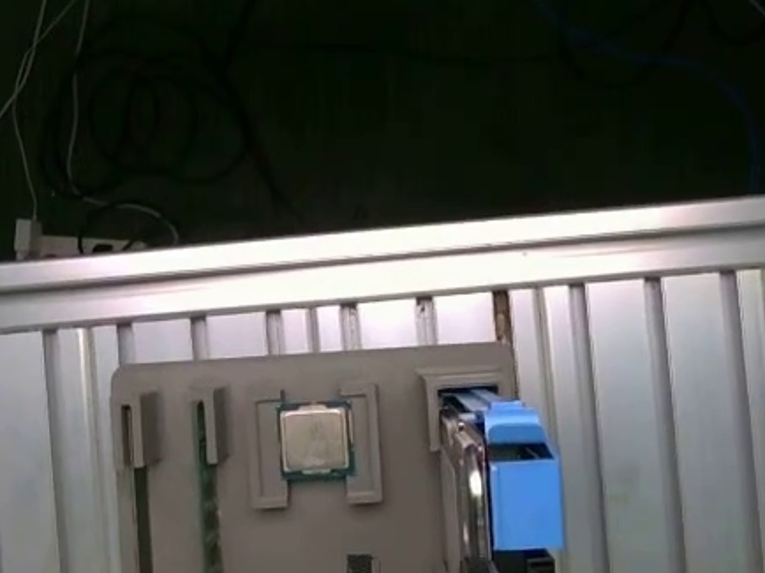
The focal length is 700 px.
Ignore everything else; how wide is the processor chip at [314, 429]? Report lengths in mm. 34 mm wide.
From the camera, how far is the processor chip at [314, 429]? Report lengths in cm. Approximately 34.5 cm.
